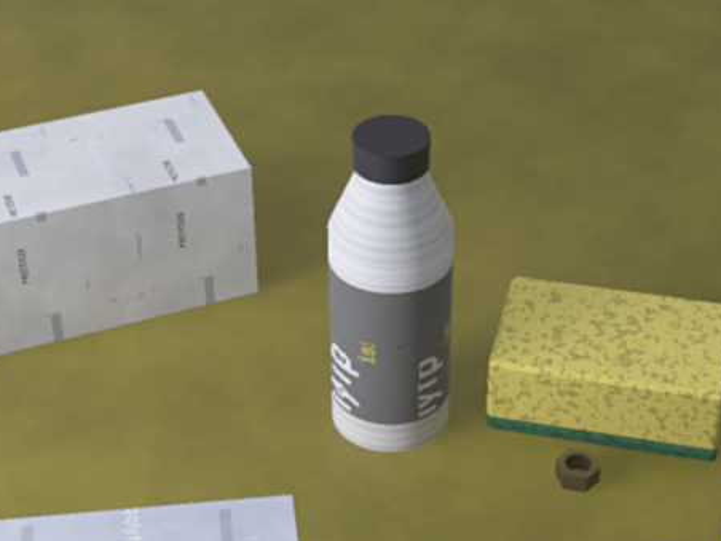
depth from camera for the box located at (16, 238)
Give it in centimetres.
It's roughly 74.5 centimeters from the lens.
Need depth of the sponge located at (611, 367) from the camera. Give it in centimetres.
It's roughly 71.0 centimeters from the lens.
I'd like the distance from the camera to the surface at (189, 248). Give it in centimetres.
78.3 centimeters from the camera.
Distance from the bottle located at (391, 291) to the sponge located at (611, 367) (centimetres)?
I get 10.3 centimeters.
I'm wondering how far the surface at (26, 8) is from the box located at (16, 238). Give it in centimetres.
About 33.2 centimeters apart.
In this picture, how far from the camera is the surface at (26, 8) (centimetres)?
The depth is 104.0 centimeters.
